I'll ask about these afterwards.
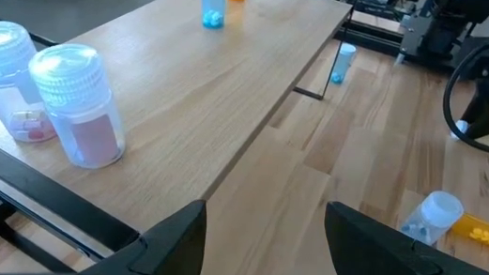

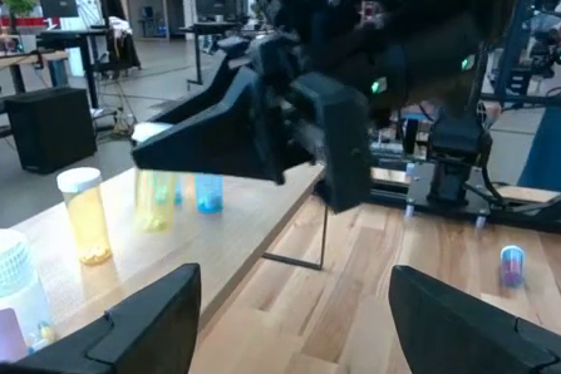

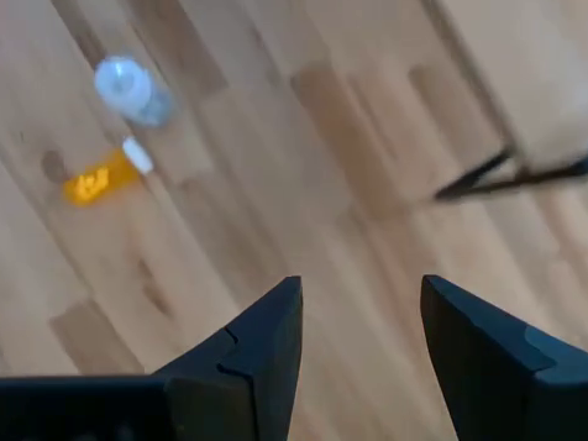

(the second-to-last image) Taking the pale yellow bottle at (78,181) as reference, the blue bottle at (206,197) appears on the right side in the photo.
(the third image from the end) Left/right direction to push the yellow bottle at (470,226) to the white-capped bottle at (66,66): left.
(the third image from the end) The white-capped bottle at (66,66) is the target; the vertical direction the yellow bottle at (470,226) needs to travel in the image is up.
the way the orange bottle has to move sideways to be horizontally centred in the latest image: right.
